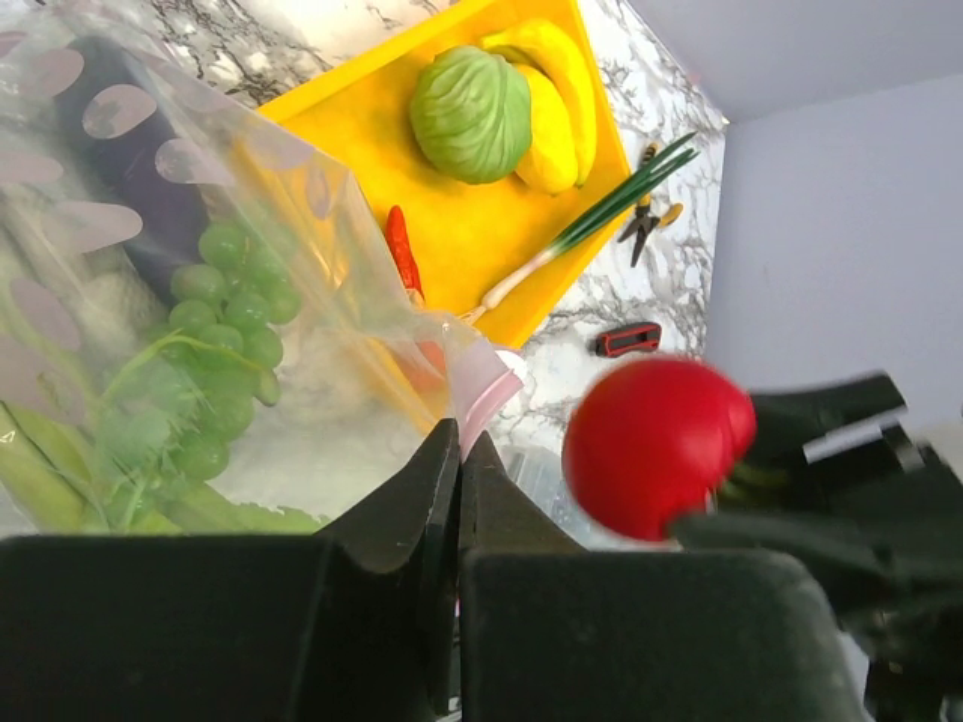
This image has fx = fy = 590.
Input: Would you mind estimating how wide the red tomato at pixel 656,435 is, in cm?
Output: 6.3
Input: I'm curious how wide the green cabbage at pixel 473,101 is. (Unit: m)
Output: 0.092
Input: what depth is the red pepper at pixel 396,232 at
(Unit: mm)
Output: 447
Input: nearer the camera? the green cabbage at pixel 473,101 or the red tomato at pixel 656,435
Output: red tomato
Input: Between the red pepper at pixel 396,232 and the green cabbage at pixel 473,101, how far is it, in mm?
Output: 109
